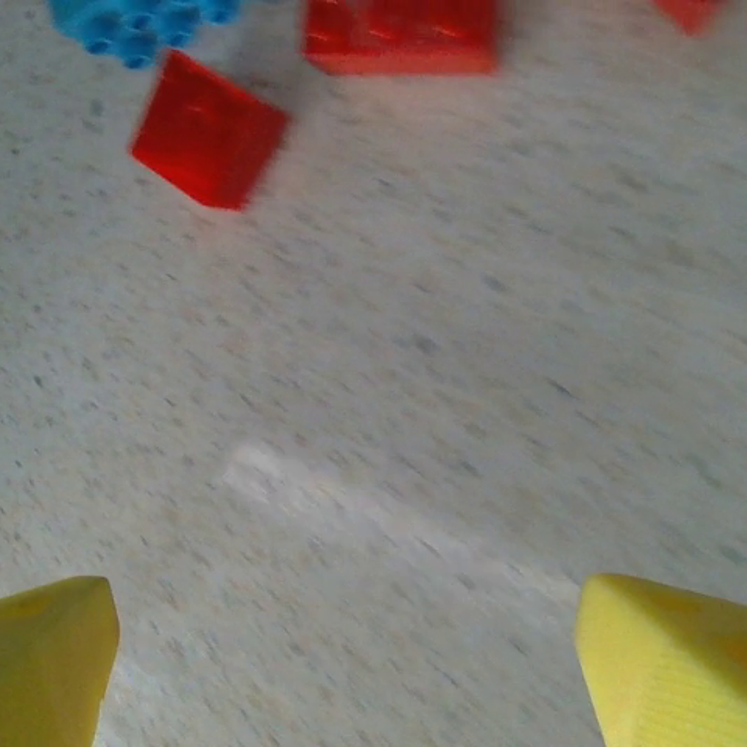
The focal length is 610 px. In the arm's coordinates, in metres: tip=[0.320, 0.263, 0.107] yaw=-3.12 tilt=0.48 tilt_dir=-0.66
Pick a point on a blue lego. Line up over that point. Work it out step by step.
Blue lego: at (131, 30)
Where the gripper would land: (462, 448)
Offset right in the picture ≈ -0.090 m
Offset up in the picture ≈ 0.119 m
Picture right, in the arm's axes = (cos(yaw), sin(yaw)) = (cos(-3.12), sin(-3.12)) = (-1.000, -0.022)
Picture up, in the arm's axes = (-sin(yaw), cos(yaw)) = (0.022, -1.000)
Move = offset right × picture right + offset up × picture up = -0.090 × (-1.000, -0.022) + 0.119 × (0.022, -1.000) = (0.093, -0.117) m
New position = tip + move = (0.320, 0.263) + (0.093, -0.117) = (0.413, 0.146) m
Length of the move = √(0.093² + (-0.117)²) = 0.149 m
Lined up before the move (within 0.02 m)? 0.149 ≥ 0.02, so no
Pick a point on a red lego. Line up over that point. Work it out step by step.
Red lego: at (206, 136)
Where the gripper would land: (462, 448)
Offset right in the picture ≈ -0.068 m
Offset up in the picture ≈ 0.088 m
Picture right, in the arm's axes = (cos(yaw), sin(yaw)) = (cos(-3.12), sin(-3.12)) = (-1.000, -0.022)
Picture up, in the arm's axes = (-sin(yaw), cos(yaw)) = (0.022, -1.000)
Move = offset right × picture right + offset up × picture up = -0.068 × (-1.000, -0.022) + 0.088 × (0.022, -1.000) = (0.070, -0.087) m
New position = tip + move = (0.320, 0.263) + (0.070, -0.087) = (0.390, 0.176) m
Length of the move = √(0.070² + (-0.087)²) = 0.112 m
Lined up before the move (within 0.02 m)? 0.112 ≥ 0.02, so no
